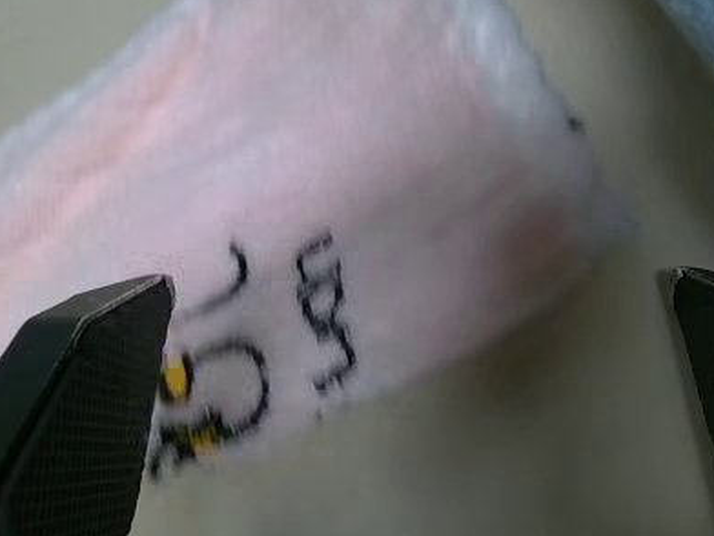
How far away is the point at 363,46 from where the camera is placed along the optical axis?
0.146 metres

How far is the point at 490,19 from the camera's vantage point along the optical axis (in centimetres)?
13.4

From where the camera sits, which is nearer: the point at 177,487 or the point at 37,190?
the point at 177,487

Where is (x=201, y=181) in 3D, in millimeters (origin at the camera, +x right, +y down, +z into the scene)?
(-33, -18, 152)

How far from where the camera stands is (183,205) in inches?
5.97

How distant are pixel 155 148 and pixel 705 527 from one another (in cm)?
13.2

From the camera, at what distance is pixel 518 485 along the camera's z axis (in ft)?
0.332

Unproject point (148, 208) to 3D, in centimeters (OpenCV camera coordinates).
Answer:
(-4.6, -1.3, 15.7)

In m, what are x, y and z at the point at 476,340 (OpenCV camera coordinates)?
(0.018, 0.011, 0.112)

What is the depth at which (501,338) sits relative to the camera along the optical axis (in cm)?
11.0

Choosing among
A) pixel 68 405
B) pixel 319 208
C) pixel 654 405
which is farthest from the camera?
pixel 319 208

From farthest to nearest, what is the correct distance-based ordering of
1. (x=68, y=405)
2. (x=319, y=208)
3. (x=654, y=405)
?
(x=319, y=208) > (x=654, y=405) > (x=68, y=405)

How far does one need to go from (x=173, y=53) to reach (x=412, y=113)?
72 millimetres

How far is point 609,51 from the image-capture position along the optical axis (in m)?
0.119

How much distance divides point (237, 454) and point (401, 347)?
0.110ft

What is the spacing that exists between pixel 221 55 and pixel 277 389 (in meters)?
0.085

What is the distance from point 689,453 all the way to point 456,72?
0.075 meters

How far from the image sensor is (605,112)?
0.115 m

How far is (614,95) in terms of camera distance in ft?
0.380

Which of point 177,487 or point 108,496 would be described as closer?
point 108,496

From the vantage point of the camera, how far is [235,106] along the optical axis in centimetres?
15.8

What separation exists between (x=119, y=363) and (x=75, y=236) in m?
0.096

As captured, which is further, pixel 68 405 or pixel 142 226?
pixel 142 226
